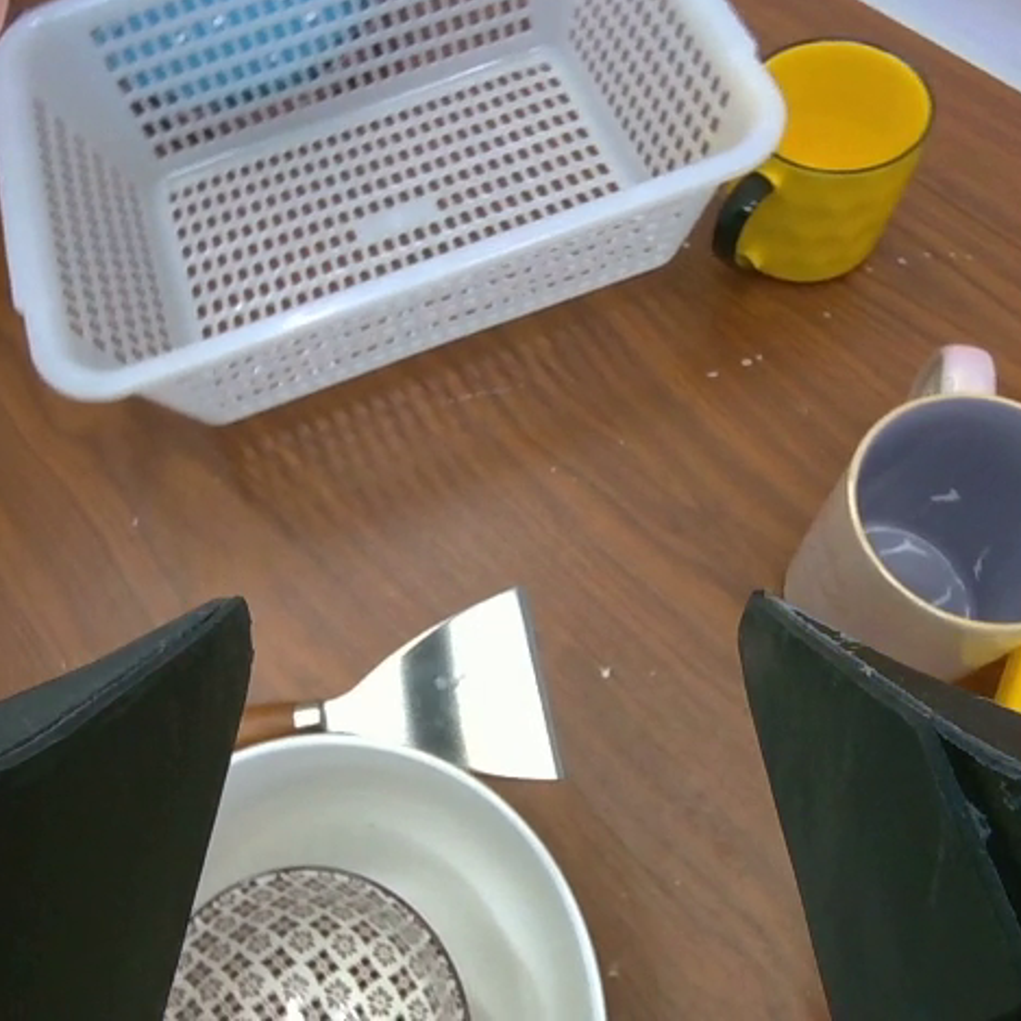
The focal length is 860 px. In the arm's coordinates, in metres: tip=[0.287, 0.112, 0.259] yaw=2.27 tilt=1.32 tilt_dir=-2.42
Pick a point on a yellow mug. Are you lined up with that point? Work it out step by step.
Yellow mug: pixel (804, 216)
Going straight down, the gripper lands at: (560, 796)
Error right in the picture ≈ 0.128 m
Error up in the picture ≈ 0.253 m
Picture right, in the arm's axes = (cos(yaw), sin(yaw)) = (cos(2.27), sin(2.27)) = (-0.644, 0.765)
Picture up, in the arm's axes = (-sin(yaw), cos(yaw)) = (-0.765, -0.644)
Move = error right × picture right + error up × picture up = 0.128 × (-0.644, 0.765) + 0.253 × (-0.765, -0.644) = (-0.276, -0.065) m
New position = tip + move = (0.287, 0.112) + (-0.276, -0.065) = (0.011, 0.047) m
Distance to move = √((-0.276)² + (-0.065)²) = 0.284 m
Lined up (within 0.02 m)? 0.284 ≥ 0.02, so no
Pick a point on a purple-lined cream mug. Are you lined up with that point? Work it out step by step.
Purple-lined cream mug: pixel (965, 532)
Going straight down, the gripper lands at: (560, 796)
Error right in the picture ≈ 0.172 m
Error up in the picture ≈ 0.094 m
Picture right, in the arm's axes = (cos(yaw), sin(yaw)) = (cos(2.27), sin(2.27)) = (-0.644, 0.765)
Picture up, in the arm's axes = (-sin(yaw), cos(yaw)) = (-0.765, -0.644)
Move = error right × picture right + error up × picture up = 0.172 × (-0.644, 0.765) + 0.094 × (-0.765, -0.644) = (-0.183, 0.071) m
New position = tip + move = (0.287, 0.112) + (-0.183, 0.071) = (0.104, 0.183) m
Distance to move = √((-0.183)² + 0.071²) = 0.196 m
Lined up (within 0.02 m)? 0.196 ≥ 0.02, so no
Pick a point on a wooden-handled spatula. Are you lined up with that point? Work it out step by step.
Wooden-handled spatula: pixel (456, 695)
Going straight down, the gripper lands at: (560, 796)
Error right in the picture ≈ -0.045 m
Error up in the picture ≈ 0.044 m
Picture right, in the arm's axes = (cos(yaw), sin(yaw)) = (cos(2.27), sin(2.27)) = (-0.644, 0.765)
Picture up, in the arm's axes = (-sin(yaw), cos(yaw)) = (-0.765, -0.644)
Move = error right × picture right + error up × picture up = -0.045 × (-0.644, 0.765) + 0.044 × (-0.765, -0.644) = (-0.005, -0.063) m
New position = tip + move = (0.287, 0.112) + (-0.005, -0.063) = (0.282, 0.049) m
Distance to move = √((-0.005)² + (-0.063)²) = 0.063 m
Lined up (within 0.02 m)? 0.063 ≥ 0.02, so no
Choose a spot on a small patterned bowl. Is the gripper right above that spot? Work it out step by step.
Small patterned bowl: pixel (292, 943)
Going straight down, the gripper lands at: (560, 796)
Error right in the picture ≈ -0.090 m
Error up in the picture ≈ -0.056 m
Picture right, in the arm's axes = (cos(yaw), sin(yaw)) = (cos(2.27), sin(2.27)) = (-0.644, 0.765)
Picture up, in the arm's axes = (-sin(yaw), cos(yaw)) = (-0.765, -0.644)
Move = error right × picture right + error up × picture up = -0.090 × (-0.644, 0.765) + (-0.056) × (-0.765, -0.644) = (0.101, -0.033) m
New position = tip + move = (0.287, 0.112) + (0.101, -0.033) = (0.388, 0.079) m
Distance to move = √(0.101² + (-0.033)²) = 0.106 m
Lined up (within 0.02 m)? 0.106 ≥ 0.02, so no
